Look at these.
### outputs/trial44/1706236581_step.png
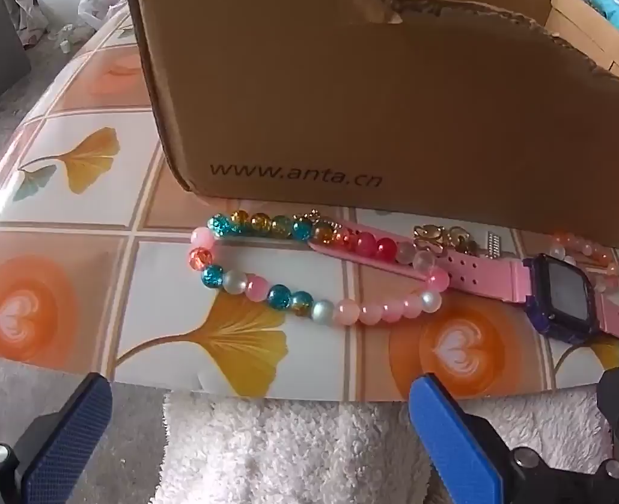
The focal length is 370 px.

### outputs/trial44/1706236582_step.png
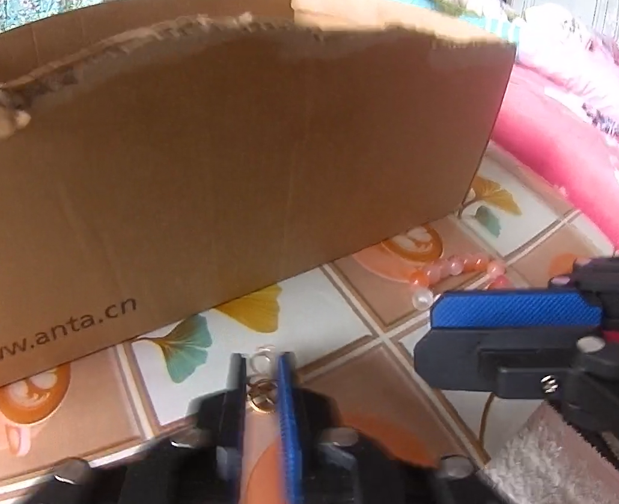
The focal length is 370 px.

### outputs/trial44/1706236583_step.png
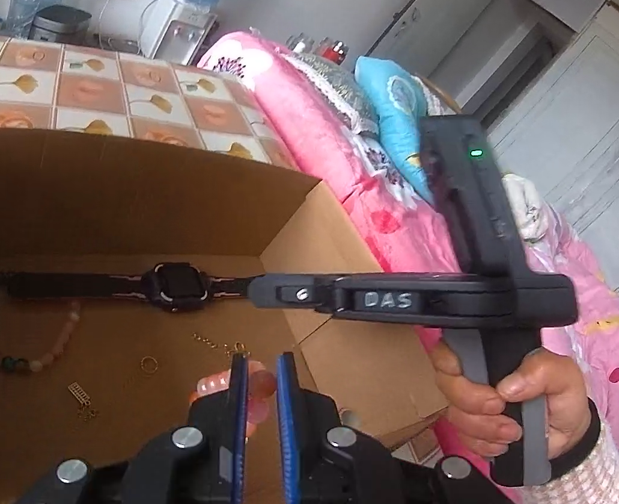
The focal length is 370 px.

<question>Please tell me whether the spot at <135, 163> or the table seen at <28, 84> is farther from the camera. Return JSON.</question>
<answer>{"answer": "table seen at <28, 84>"}</answer>
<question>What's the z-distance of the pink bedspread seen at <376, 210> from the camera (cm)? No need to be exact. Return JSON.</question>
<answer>{"answer_cm": 56}</answer>
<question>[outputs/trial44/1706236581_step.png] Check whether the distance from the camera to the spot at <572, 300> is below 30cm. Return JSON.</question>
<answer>{"answer": true}</answer>
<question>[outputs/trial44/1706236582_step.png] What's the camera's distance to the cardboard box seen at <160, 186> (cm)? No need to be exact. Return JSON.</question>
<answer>{"answer_cm": 10}</answer>
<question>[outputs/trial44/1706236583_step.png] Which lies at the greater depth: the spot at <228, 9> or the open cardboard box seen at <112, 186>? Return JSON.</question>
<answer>{"answer": "spot at <228, 9>"}</answer>
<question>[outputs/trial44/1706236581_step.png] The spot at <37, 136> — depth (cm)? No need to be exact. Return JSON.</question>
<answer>{"answer_cm": 19}</answer>
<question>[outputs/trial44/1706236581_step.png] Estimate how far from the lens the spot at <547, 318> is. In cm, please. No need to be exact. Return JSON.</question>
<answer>{"answer_cm": 14}</answer>
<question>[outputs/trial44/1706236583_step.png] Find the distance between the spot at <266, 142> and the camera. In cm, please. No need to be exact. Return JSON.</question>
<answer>{"answer_cm": 54}</answer>
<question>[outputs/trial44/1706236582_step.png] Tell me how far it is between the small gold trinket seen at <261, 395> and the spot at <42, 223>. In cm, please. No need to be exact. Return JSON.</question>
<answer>{"answer_cm": 9}</answer>
